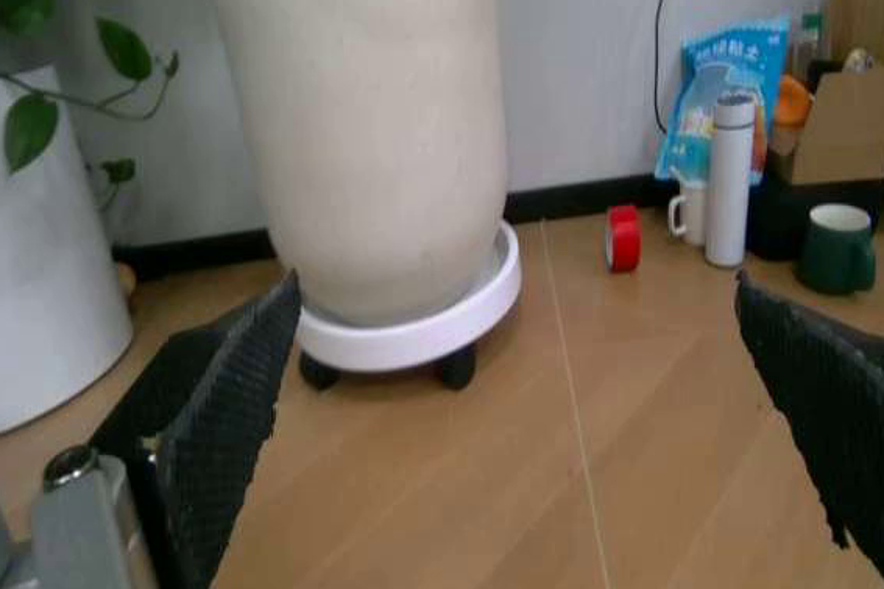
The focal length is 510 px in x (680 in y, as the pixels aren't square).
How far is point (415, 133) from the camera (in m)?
0.63
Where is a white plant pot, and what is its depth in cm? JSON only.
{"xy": [359, 8], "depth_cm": 58.0}
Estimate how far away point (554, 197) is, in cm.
119.8
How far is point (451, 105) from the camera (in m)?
0.65
